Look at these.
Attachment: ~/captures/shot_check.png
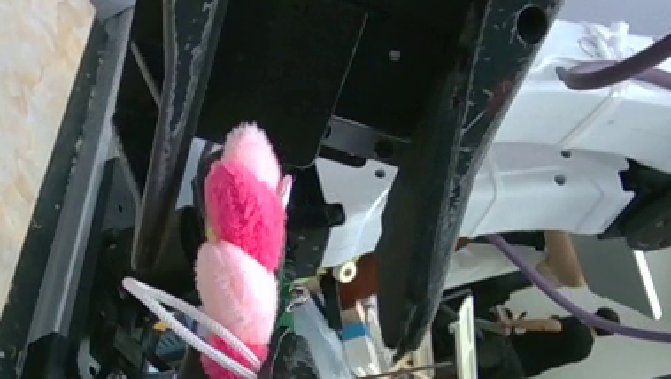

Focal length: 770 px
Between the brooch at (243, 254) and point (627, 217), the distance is 42.3 cm.
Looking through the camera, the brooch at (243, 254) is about 11.9 cm away.
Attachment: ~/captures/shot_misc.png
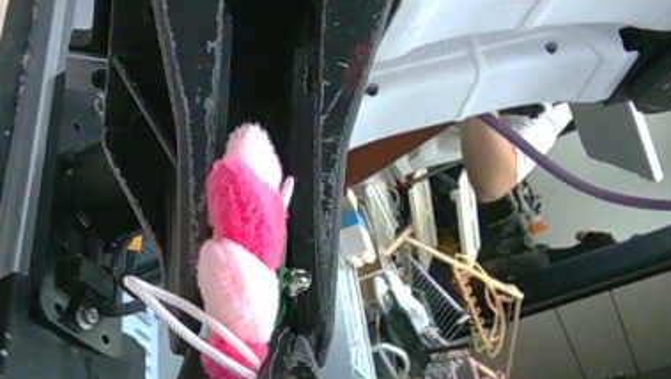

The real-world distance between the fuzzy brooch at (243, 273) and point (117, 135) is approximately 8.5 cm.
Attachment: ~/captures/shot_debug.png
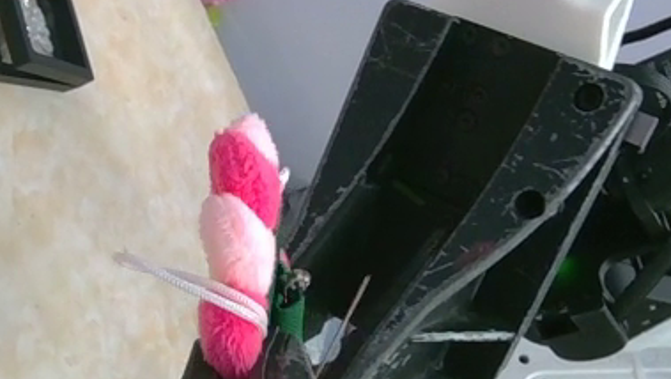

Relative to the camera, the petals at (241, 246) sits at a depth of 12.4 cm.
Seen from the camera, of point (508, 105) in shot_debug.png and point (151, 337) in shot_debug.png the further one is point (151, 337) in shot_debug.png.
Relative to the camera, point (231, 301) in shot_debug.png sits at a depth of 12.0 cm.
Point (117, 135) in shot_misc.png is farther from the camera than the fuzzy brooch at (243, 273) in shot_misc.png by 6.9 cm.
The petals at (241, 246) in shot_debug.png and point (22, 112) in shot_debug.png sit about 31.4 cm from each other.
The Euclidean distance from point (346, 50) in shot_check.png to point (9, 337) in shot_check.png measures 27.1 cm.
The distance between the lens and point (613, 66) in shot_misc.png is 43.5 cm.
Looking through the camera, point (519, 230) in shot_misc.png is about 439.6 cm away.
